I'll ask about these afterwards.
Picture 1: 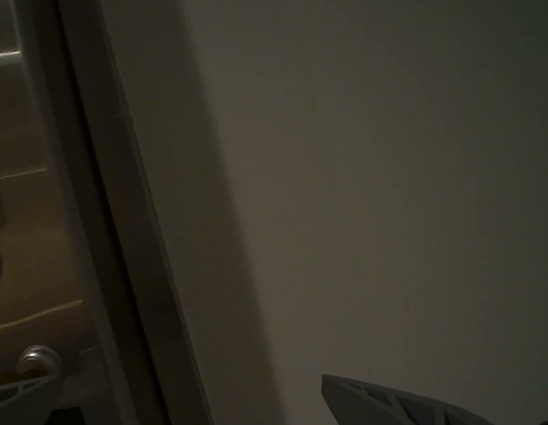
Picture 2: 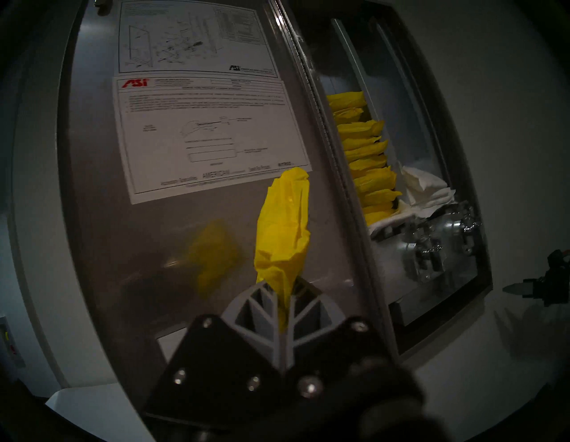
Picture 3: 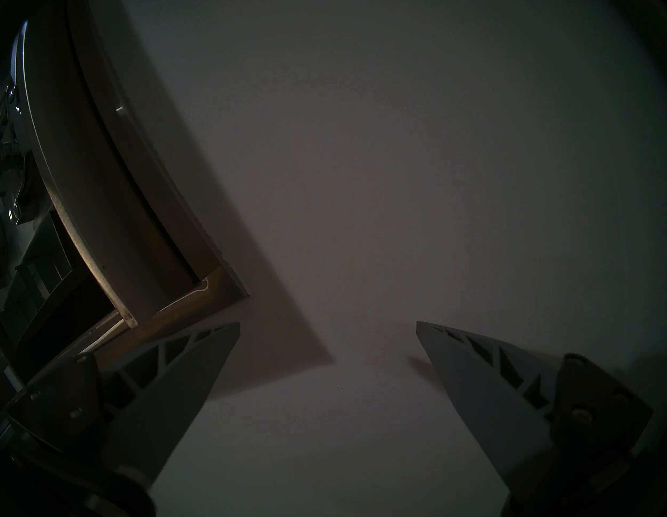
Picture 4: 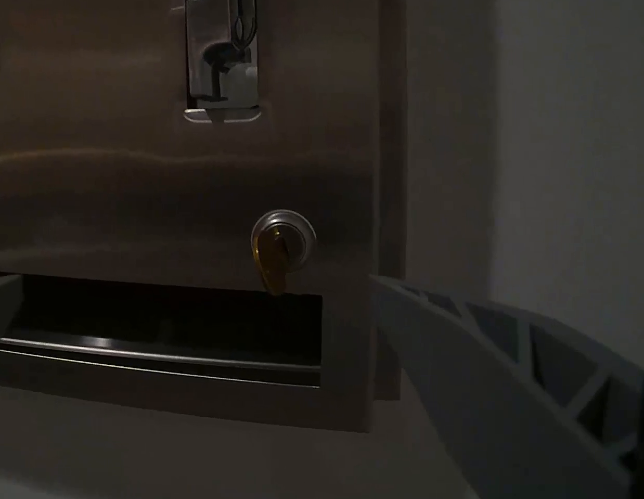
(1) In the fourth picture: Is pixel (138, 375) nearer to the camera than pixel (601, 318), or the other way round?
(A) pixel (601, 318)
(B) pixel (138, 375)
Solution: B
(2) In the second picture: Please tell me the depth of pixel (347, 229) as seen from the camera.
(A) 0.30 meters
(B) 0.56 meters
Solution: A
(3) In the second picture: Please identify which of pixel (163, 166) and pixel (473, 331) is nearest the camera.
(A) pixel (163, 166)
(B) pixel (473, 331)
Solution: A
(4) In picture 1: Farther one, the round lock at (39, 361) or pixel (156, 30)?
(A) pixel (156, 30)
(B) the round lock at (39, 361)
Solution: A
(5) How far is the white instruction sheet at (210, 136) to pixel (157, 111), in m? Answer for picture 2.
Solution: 0.06 meters
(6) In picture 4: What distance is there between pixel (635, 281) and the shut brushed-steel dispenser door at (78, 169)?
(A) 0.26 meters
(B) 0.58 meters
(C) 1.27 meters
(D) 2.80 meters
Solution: A
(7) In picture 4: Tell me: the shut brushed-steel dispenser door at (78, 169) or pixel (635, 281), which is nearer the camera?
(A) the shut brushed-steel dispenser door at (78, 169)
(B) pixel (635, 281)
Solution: A
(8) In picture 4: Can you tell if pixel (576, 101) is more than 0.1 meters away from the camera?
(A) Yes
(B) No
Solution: A
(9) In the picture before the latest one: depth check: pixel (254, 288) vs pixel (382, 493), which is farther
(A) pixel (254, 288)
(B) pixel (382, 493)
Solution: B
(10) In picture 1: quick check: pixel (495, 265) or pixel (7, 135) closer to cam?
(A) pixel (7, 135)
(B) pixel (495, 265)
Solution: A
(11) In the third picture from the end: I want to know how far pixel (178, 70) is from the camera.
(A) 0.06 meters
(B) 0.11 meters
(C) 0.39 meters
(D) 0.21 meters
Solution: D
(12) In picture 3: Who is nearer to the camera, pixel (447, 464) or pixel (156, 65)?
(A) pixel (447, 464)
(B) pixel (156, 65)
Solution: B
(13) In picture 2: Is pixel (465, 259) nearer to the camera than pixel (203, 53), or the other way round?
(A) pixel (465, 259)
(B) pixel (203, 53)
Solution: B
